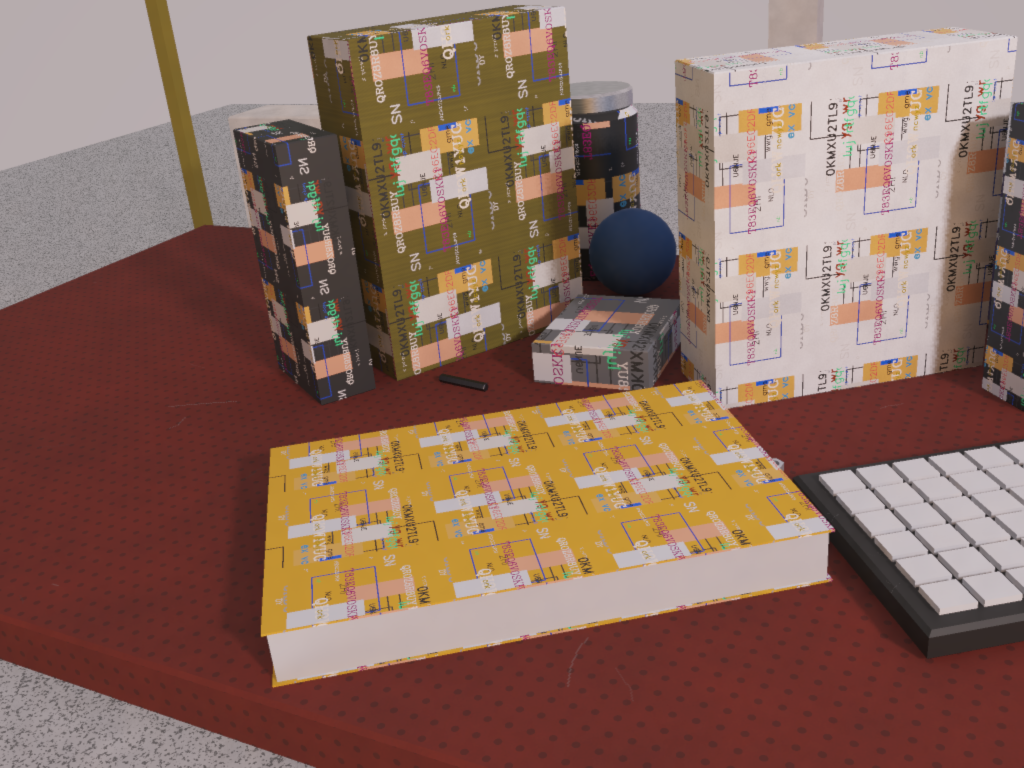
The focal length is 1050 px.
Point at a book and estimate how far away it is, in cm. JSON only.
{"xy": [523, 529], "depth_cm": 47.2}
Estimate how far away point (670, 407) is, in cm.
57.1
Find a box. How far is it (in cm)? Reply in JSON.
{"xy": [306, 256], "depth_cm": 63.9}
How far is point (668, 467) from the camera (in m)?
0.512
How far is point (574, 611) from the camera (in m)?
0.444
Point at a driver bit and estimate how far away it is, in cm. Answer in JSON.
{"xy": [463, 382], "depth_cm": 68.2}
